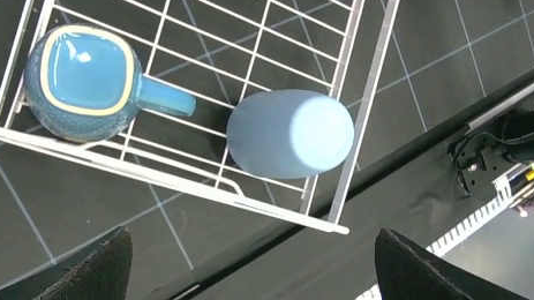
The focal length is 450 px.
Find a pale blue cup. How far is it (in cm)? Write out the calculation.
Position in the image: (286, 134)
Opposite edges: (290, 90), (290, 178)
Span in pixels = 178 - 90 = 88 px
Actual span: about 6.4 cm
Distance = focal length * actual span / span in pixels = 450 * 6.4 / 88 = 32.7 cm
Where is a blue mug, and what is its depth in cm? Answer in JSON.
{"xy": [85, 87], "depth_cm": 25.6}
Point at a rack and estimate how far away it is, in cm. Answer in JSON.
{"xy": [234, 0], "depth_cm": 44.0}
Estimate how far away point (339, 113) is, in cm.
31.6
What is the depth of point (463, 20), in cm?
55.0
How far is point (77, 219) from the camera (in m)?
0.400
